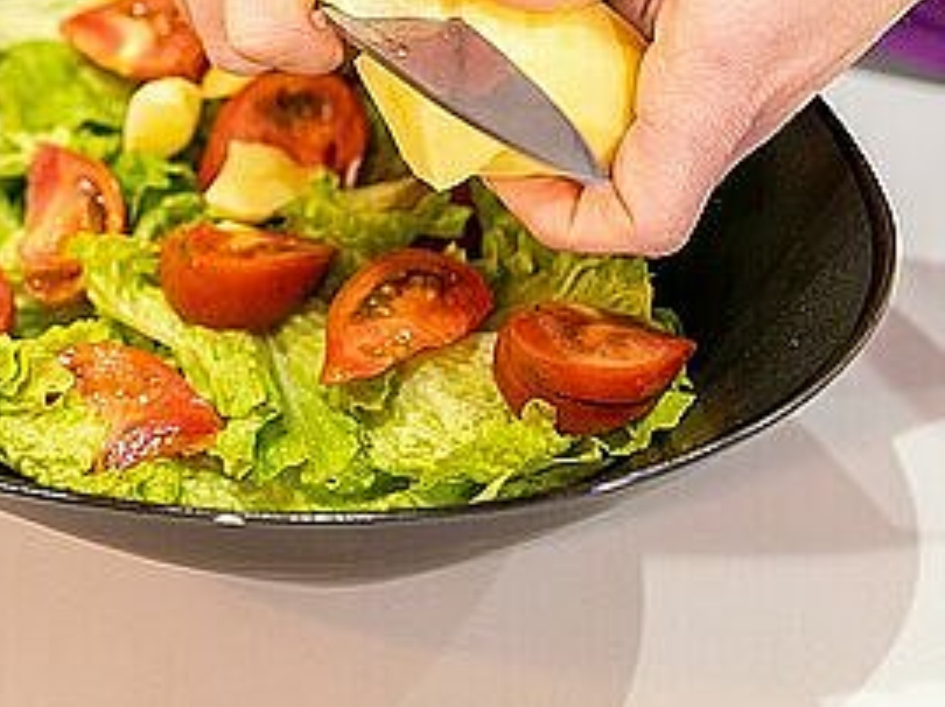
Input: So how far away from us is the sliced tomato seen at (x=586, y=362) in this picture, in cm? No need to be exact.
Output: Approx. 105 cm
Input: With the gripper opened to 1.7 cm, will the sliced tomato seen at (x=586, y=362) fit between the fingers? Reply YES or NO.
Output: NO
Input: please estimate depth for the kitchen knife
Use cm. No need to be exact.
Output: Approx. 101 cm
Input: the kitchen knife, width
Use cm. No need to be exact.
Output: Approx. 2 cm
